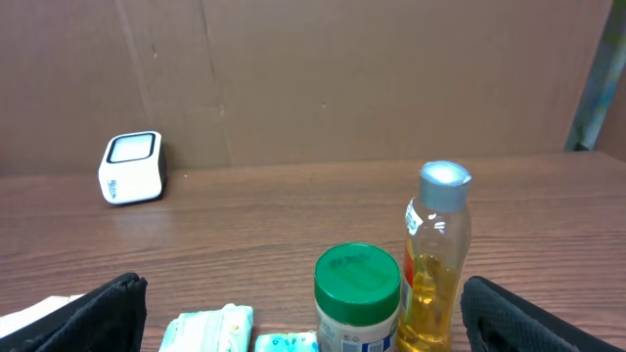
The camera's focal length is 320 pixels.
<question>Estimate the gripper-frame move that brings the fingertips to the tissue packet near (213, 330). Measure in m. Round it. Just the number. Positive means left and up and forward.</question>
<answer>0.08, -0.15, 0.11</answer>
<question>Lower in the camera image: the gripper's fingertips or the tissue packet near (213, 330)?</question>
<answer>the tissue packet near (213, 330)</answer>
